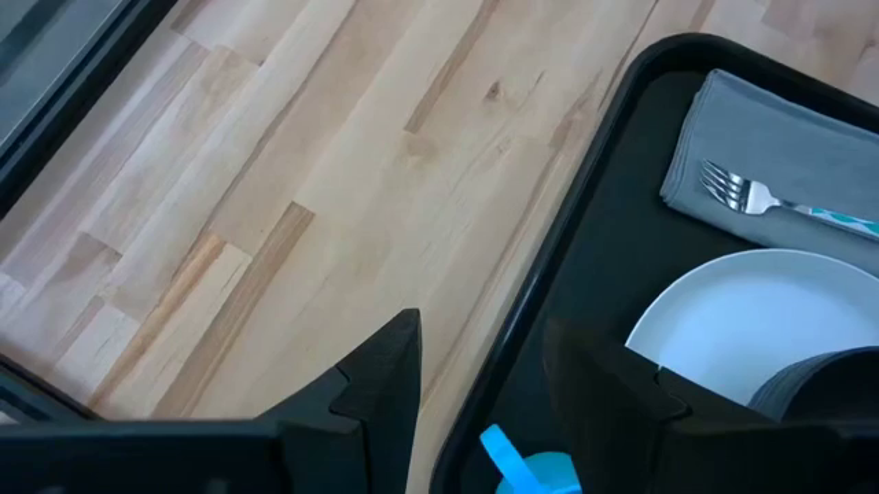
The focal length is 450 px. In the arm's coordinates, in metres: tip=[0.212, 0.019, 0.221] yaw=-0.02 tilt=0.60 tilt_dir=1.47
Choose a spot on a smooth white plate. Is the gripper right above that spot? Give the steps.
Smooth white plate: pixel (773, 306)
Going straight down, the gripper lands at: (440, 354)
Error right in the image ≈ 0.256 m
Error up in the image ≈ 0.035 m
Image right, in the arm's axes = (cos(yaw), sin(yaw)) = (cos(-0.02), sin(-0.02)) = (1.000, -0.020)
Image up, in the arm's axes = (-sin(yaw), cos(yaw)) = (0.020, 1.000)
Move = error right * image right + error up * image up = 0.256 * (1.000, -0.020) + 0.035 * (0.020, 1.000) = (0.257, 0.030) m
Goal = tip + move = (0.212, 0.019) + (0.257, 0.030) = (0.469, 0.049) m
Distance to move = sqrt(0.257^2 + 0.030^2) = 0.259 m
Lined up (within 0.02 m)? 0.259 >= 0.02, so no
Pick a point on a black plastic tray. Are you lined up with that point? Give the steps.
Black plastic tray: pixel (621, 246)
Going straight down, the gripper lands at: (440, 354)
Error right in the image ≈ 0.142 m
Error up in the image ≈ 0.083 m
Image right, in the arm's axes = (cos(yaw), sin(yaw)) = (cos(-0.02), sin(-0.02)) = (1.000, -0.020)
Image up, in the arm's axes = (-sin(yaw), cos(yaw)) = (0.020, 1.000)
Move = error right * image right + error up * image up = 0.142 * (1.000, -0.020) + 0.083 * (0.020, 1.000) = (0.144, 0.080) m
Goal = tip + move = (0.212, 0.019) + (0.144, 0.080) = (0.356, 0.099) m
Distance to move = sqrt(0.144^2 + 0.080^2) = 0.165 m
Lined up (within 0.02 m)? 0.165 >= 0.02, so no
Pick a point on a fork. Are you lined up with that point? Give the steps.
Fork: pixel (743, 194)
Going straight down, the gripper lands at: (440, 354)
Error right in the image ≈ 0.243 m
Error up in the image ≈ 0.125 m
Image right, in the arm's axes = (cos(yaw), sin(yaw)) = (cos(-0.02), sin(-0.02)) = (1.000, -0.020)
Image up, in the arm's axes = (-sin(yaw), cos(yaw)) = (0.020, 1.000)
Move = error right * image right + error up * image up = 0.243 * (1.000, -0.020) + 0.125 * (0.020, 1.000) = (0.245, 0.120) m
Goal = tip + move = (0.212, 0.019) + (0.245, 0.120) = (0.457, 0.139) m
Distance to move = sqrt(0.245^2 + 0.120^2) = 0.273 m
Lined up (within 0.02 m)? 0.273 >= 0.02, so no
